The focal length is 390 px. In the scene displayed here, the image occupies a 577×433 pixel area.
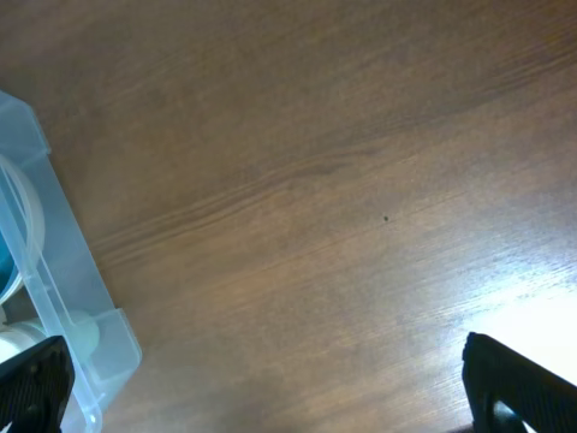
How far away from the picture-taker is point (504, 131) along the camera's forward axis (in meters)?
0.413

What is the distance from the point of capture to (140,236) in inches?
17.46

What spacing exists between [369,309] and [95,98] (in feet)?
1.296

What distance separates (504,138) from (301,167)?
209 millimetres

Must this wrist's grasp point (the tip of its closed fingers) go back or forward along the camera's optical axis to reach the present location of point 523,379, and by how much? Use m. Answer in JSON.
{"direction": "back", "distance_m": 0.020}

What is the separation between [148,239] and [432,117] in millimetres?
339

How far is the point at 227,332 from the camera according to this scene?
44.3 centimetres

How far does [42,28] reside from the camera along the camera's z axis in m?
0.440

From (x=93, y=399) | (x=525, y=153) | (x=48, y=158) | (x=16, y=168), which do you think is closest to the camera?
(x=93, y=399)

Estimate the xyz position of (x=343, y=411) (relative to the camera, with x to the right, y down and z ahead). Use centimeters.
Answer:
(6.0, 21.7, 43.8)

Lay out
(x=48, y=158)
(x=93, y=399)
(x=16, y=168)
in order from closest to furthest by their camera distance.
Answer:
(x=93, y=399) → (x=16, y=168) → (x=48, y=158)

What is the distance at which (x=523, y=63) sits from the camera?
1.342 ft

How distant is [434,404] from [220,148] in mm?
363

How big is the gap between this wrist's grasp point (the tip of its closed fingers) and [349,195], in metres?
0.344

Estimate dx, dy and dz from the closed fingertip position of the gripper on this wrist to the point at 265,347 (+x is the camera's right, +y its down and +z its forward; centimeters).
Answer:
(-2.0, 11.3, 34.6)

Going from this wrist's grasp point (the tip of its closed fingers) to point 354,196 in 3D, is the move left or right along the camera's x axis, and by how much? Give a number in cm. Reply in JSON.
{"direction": "right", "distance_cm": 7.7}

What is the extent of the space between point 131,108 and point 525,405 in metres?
0.456

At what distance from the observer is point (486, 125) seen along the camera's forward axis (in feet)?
1.359

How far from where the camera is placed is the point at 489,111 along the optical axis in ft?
1.355

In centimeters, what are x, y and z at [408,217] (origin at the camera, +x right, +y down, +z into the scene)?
(12.5, 0.1, 42.3)

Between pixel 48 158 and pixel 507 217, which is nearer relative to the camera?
pixel 507 217

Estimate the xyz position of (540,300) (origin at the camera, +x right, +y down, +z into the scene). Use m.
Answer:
(0.257, 0.086, 0.418)

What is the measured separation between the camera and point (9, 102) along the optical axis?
405mm

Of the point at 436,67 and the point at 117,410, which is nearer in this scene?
the point at 436,67

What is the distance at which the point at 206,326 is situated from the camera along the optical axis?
17.47 inches

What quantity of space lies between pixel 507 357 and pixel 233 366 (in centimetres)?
40.6

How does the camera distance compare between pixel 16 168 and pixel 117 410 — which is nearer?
pixel 16 168
